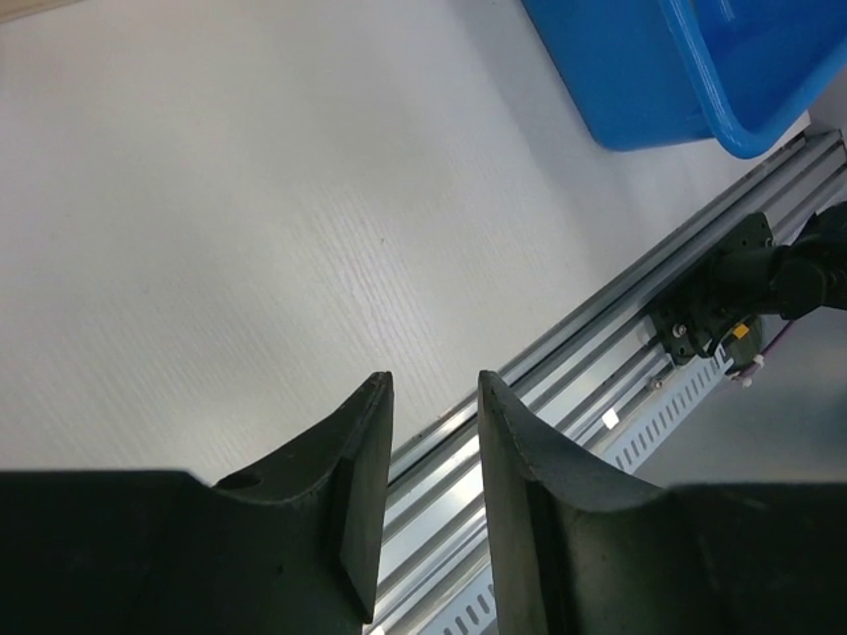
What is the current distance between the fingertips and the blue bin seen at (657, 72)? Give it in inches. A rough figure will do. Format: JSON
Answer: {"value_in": 12}
